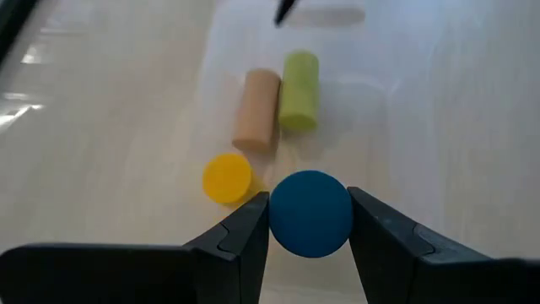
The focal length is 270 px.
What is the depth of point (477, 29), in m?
0.246
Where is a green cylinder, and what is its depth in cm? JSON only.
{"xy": [299, 98], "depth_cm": 19.8}
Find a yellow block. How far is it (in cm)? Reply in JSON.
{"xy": [231, 182], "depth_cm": 15.0}
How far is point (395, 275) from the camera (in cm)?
6.6
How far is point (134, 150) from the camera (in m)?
0.236
